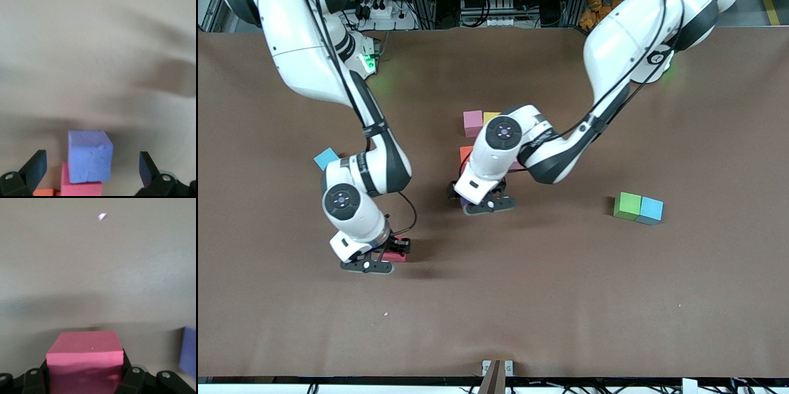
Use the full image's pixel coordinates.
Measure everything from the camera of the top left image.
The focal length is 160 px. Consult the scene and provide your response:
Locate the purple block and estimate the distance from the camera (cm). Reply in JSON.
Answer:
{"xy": [90, 155], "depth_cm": 20.9}

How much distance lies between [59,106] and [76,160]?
0.09m

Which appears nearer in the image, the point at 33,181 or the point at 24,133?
the point at 33,181

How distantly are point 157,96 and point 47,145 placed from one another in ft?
0.70

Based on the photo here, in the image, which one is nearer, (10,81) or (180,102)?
(10,81)

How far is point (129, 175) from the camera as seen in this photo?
312mm

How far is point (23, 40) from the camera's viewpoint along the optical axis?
0.767 feet

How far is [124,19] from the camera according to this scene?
0.842 ft

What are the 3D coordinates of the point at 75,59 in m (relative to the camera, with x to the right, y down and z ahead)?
(-0.036, -0.060, 0.252)

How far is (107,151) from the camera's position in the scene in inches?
8.44

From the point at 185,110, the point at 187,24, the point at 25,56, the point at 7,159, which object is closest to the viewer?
the point at 25,56

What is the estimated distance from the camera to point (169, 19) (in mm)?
271

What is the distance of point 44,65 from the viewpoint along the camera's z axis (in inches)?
9.65

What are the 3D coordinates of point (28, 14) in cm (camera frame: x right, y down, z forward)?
(-10.0, -11.9, 22.9)

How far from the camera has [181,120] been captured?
12.34 inches

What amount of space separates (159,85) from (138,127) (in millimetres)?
88

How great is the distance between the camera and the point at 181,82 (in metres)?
0.30

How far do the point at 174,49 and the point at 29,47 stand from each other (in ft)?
0.80
